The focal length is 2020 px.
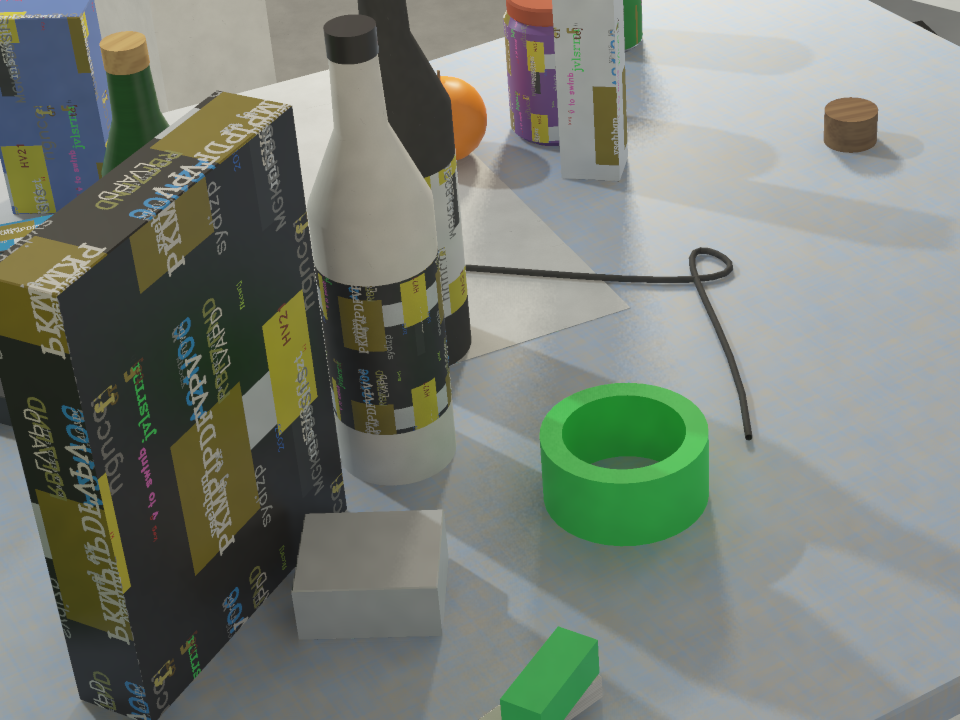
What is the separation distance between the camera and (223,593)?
3.782 feet

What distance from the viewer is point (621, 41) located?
1542 mm

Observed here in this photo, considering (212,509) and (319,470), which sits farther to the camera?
(319,470)

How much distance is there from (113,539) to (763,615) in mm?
374

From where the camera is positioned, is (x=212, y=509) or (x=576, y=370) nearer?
(x=212, y=509)

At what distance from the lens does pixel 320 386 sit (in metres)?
1.200

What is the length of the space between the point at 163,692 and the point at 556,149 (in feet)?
2.192

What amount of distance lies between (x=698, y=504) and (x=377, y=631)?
21.4 cm

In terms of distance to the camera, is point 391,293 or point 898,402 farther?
point 898,402

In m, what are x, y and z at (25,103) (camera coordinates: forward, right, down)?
(1.545, -0.348, -0.197)

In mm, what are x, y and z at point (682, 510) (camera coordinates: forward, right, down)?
(1215, 122, 91)

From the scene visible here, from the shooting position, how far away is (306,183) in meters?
1.613

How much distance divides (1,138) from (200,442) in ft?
1.841

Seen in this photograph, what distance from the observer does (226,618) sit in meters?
1.162

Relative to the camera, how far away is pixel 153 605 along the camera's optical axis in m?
1.090

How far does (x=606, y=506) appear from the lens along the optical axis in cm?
120.1

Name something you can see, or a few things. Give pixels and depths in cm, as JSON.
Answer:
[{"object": "block", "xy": [553, 678], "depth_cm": 106.6}]

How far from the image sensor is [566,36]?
1.520m
